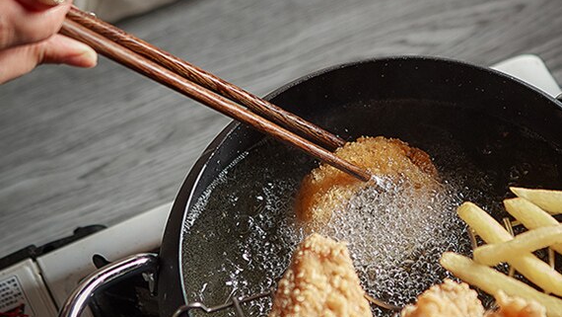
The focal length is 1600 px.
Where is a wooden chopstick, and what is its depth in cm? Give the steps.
Position in the image: (205, 88)
Opposite edges: (66, 17), (371, 174)
Apparent span = √((371 - 66)² + (174 - 17)²) = 343 px
True span ≈ 15.3 cm
Distance = focal length × true span / apparent span = 1600 × 15.3 / 343 = 71.4 cm
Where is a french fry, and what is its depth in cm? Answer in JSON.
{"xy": [531, 293], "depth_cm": 68.0}
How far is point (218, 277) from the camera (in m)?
0.738
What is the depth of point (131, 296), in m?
0.806
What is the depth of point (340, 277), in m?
0.685
